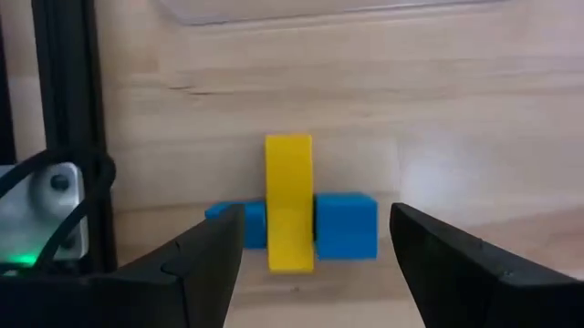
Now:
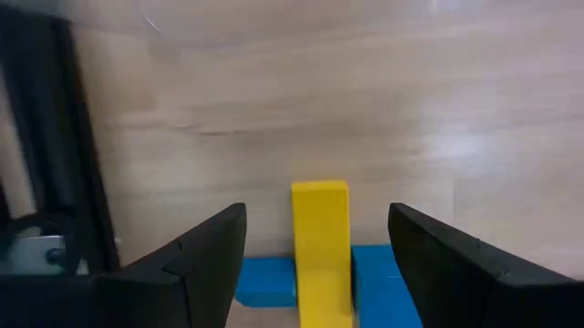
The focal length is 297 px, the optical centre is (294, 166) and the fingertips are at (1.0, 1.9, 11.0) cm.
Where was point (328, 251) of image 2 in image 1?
[294, 196]
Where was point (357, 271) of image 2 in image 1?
[318, 214]
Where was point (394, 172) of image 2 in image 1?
[350, 130]
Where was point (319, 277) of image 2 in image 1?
[286, 218]
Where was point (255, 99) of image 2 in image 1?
[241, 67]
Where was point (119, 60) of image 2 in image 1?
[132, 30]
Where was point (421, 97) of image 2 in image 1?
[380, 72]
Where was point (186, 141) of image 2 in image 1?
[180, 99]
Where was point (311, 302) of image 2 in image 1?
[278, 235]
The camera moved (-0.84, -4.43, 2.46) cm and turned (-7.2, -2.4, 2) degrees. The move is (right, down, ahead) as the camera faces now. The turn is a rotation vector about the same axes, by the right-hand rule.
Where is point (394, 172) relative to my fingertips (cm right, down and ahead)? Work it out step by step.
In image 1: (350, 130)
Lens distortion: small
With the camera's turn undone = (350, 130) rotated by (7.2, 2.4, -2) degrees = (363, 89)
Disparity in y = 89 - 172 = -83 px
Pixels from centre = 89 - 166 = -77 px
Depth = (focal length * move down - pixels from centre * move ahead) / disparity = (297 * (-4.43) - (-77) * 2.46) / (-83) = (-1315.71 - (-189.42)) / (-83) = -1126.29 / (-83) = 13.6 cm
Right of the camera = (x - centre x) * depth / focal length = (394 - 294) * 13.6 / 297 = 4.6 cm
Down from the camera = (y - centre y) * depth / focal length = (172 - 166) * 13.6 / 297 = 0.3 cm
Offset = (right, down, depth) - fingertips = (4.6, 0.3, 13.6) - (1.0, 1.9, 11.0) = (3.6, -1.6, 2.6) cm
Between the fingers? no
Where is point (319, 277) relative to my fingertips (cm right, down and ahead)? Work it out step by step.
In image 1: (286, 218)
Lens distortion: small
With the camera's turn undone = (286, 218) rotated by (7.2, 2.4, -2) degrees = (300, 180)
Disparity in y = 180 - 277 = -97 px
Pixels from centre = 180 - 166 = 14 px
Depth = (focal length * move down - pixels from centre * move ahead) / disparity = (297 * (-4.43) - 14 * 2.46) / (-97) = (-1315.71 - 34.44) / (-97) = -1350.15 / (-97) = 13.9 cm
Right of the camera = (x - centre x) * depth / focal length = (319 - 294) * 13.9 / 297 = 1.2 cm
Down from the camera = (y - centre y) * depth / focal length = (277 - 166) * 13.9 / 297 = 5.2 cm
Offset = (right, down, depth) - fingertips = (1.2, 5.2, 13.9) - (1.0, 1.9, 11.0) = (0.2, 3.3, 2.9) cm
Between the fingers? no
